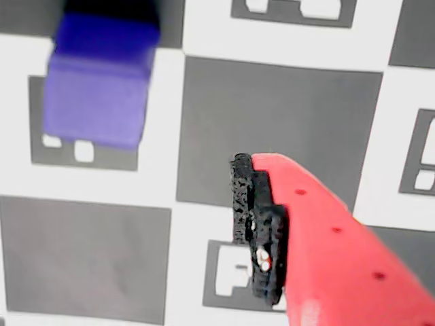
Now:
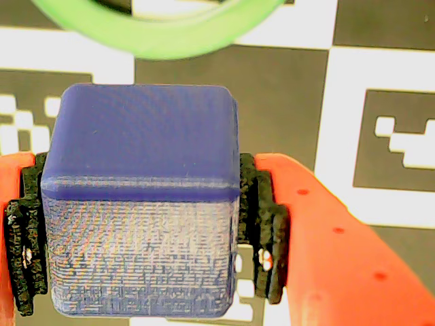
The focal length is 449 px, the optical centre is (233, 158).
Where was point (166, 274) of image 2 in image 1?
out of view
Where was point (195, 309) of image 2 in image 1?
out of view
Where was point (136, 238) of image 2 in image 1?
out of view
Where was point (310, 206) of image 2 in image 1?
moved
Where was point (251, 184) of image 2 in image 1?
moved
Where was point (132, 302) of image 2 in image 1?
out of view
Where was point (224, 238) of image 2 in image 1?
out of view
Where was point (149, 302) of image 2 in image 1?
out of view
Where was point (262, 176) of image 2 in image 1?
moved
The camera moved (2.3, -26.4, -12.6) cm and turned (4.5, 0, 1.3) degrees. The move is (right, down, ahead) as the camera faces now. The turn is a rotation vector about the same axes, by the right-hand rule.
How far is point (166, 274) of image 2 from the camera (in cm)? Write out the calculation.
Same point in image 1: out of view, so can't triangulate
Depth by eye ≈ 11.0 cm
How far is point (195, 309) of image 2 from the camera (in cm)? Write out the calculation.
Same point in image 1: out of view, so can't triangulate
Depth by eye ≈ 11.4 cm
